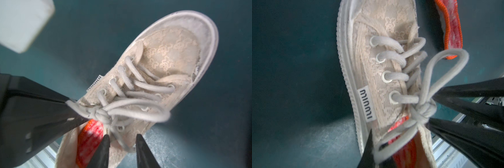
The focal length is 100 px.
<question>alignment move for the shoe near (170,52)?</question>
<answer>The sideways and vertical offset from the gripper's axis to the shoe near (170,52) is 5.7 cm to the right and 6.8 cm up.</answer>
<question>How far is the shoe near (170,52) in front of your fingers, counting only the gripper's forward direction?</question>
<answer>The approach depth from the fingertips to the shoe near (170,52) is about 6.2 cm.</answer>
